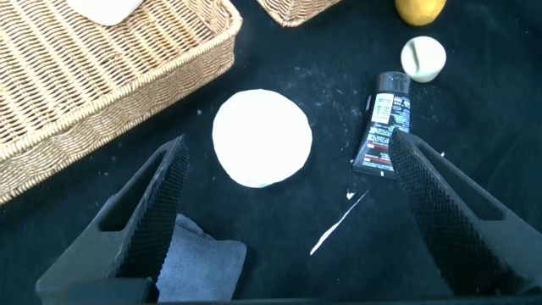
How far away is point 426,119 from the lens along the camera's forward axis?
38.3cm

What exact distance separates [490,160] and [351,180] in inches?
8.63

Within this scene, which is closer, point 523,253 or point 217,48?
point 523,253

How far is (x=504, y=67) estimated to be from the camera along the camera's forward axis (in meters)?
0.45

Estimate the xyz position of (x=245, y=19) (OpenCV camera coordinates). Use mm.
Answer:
(-28, -181, 374)

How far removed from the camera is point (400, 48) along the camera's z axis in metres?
0.42

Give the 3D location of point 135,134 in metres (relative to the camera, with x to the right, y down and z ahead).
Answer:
(-0.140, -0.018, 0.294)

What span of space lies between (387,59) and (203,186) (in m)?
0.32

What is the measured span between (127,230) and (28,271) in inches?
9.89

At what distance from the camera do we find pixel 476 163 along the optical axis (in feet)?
1.22

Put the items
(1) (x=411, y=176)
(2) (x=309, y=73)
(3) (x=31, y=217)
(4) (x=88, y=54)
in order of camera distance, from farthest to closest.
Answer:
(2) (x=309, y=73), (4) (x=88, y=54), (3) (x=31, y=217), (1) (x=411, y=176)

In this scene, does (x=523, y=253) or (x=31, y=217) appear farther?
(x=31, y=217)

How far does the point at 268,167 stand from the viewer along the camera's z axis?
276 mm

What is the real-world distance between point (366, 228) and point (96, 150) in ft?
0.99

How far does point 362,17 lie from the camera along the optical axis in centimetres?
42.2

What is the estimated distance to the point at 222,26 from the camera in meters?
0.32

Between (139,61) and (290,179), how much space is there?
221 mm

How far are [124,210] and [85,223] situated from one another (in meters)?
0.23

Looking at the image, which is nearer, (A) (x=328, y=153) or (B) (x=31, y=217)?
(B) (x=31, y=217)

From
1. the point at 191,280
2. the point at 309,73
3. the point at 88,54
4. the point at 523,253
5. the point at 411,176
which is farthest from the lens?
the point at 309,73

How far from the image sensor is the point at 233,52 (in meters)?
0.32

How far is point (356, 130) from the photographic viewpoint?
352 millimetres

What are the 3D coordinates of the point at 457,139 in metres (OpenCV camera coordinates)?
(0.271, -0.017, 0.381)
